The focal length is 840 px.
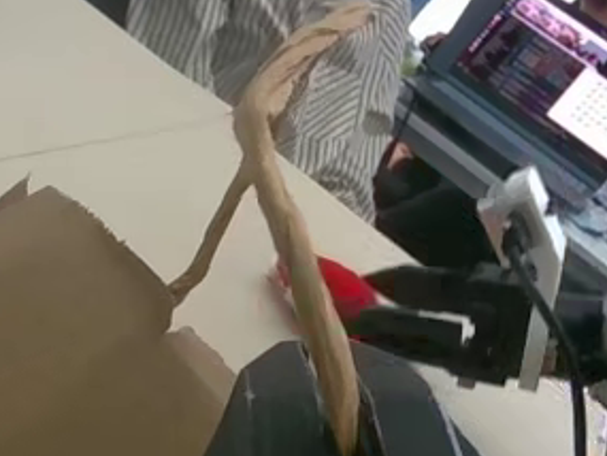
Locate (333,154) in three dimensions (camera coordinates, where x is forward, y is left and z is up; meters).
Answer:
(1.166, -0.036, 0.098)

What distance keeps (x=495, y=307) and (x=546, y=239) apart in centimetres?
4.1

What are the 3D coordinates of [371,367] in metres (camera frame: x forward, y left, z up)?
(0.080, -0.006, -0.013)

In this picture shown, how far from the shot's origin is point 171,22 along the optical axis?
1012mm

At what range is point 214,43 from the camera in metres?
1.043

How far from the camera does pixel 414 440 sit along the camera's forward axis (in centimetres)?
6.9

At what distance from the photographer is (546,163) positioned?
1427 millimetres

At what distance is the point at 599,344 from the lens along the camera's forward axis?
432mm

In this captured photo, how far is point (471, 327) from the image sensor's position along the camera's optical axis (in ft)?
1.432

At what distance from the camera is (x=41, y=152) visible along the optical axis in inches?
20.07

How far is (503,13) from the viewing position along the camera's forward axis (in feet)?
5.129

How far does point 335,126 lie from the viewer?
1.158m

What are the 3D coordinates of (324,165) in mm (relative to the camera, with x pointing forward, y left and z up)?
(1159, -25, 84)
